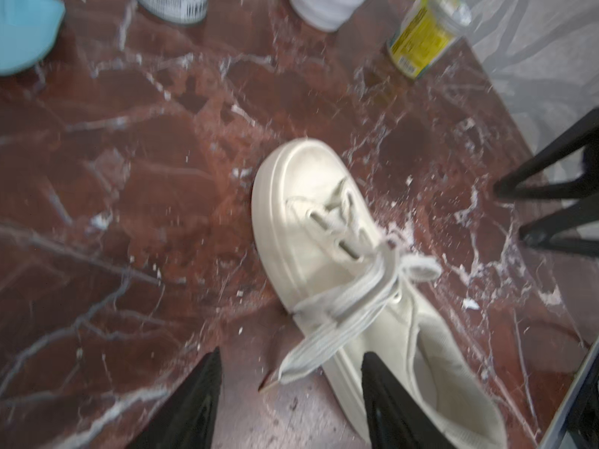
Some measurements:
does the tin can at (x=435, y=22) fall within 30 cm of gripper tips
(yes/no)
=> No.
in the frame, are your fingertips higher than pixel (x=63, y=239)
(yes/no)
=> No.
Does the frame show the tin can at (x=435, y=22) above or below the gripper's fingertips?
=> Above.
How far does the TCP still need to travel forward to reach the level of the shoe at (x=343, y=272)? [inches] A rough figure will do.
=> 3 in.
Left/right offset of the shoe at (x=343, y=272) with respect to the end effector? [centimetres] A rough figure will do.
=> Right: 4 cm.
